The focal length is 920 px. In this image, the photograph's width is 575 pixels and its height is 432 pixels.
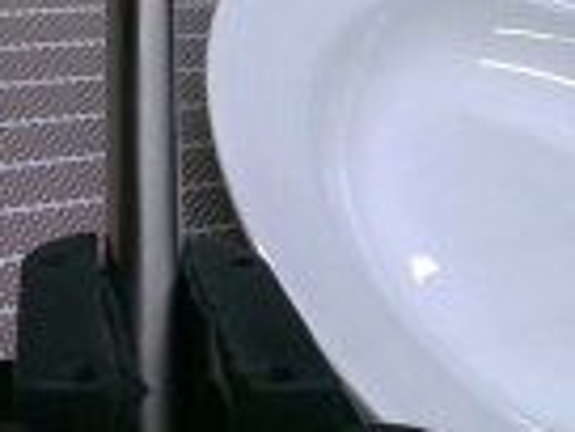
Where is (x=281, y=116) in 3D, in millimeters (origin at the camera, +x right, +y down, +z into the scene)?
(-2, -22, 212)

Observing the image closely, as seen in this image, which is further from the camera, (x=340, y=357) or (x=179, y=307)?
(x=340, y=357)

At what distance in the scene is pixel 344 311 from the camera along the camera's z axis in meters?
0.184

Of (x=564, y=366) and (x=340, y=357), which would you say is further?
(x=564, y=366)

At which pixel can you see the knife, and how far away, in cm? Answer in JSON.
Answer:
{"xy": [141, 19], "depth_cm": 9.6}

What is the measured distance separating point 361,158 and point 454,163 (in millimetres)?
31

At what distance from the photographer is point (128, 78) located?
0.095 meters

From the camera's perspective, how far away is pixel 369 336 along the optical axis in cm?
18.4

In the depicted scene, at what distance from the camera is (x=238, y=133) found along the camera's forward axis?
0.197 metres

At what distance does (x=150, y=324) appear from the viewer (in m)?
0.093

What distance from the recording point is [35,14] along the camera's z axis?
0.802 feet

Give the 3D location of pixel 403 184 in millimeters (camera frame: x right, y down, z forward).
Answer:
(28, -8, 249)

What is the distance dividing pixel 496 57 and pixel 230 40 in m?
0.103

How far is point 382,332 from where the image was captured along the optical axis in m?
0.189

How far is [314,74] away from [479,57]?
0.071 m

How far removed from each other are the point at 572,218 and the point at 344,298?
0.340 feet

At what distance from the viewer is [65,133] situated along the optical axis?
0.731 feet
